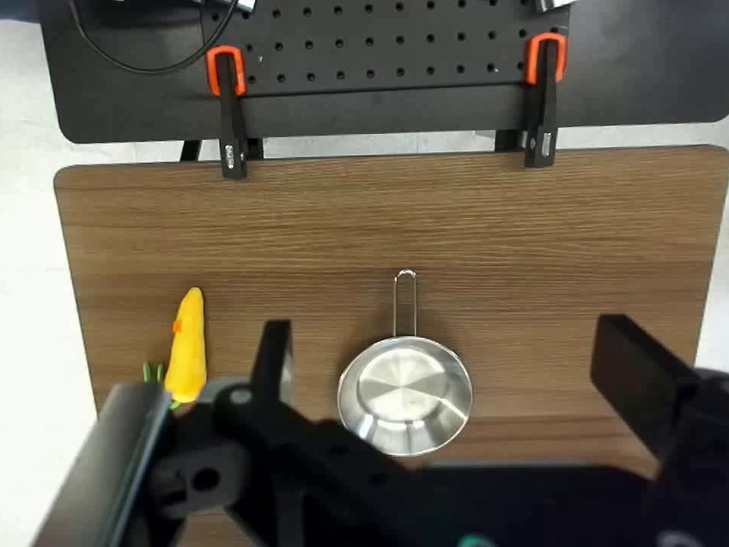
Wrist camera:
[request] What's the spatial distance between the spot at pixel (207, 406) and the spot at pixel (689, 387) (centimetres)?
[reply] Straight line: 10.6 cm.
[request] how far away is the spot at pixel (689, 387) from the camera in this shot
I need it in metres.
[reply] Roughly 0.127 m.
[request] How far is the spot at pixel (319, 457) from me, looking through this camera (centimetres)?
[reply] That's 8.9 cm.
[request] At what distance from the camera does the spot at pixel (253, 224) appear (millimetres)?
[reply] It's 521 mm away.
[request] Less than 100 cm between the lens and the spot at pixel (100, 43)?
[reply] Yes.
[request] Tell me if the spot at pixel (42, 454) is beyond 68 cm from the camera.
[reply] Yes.
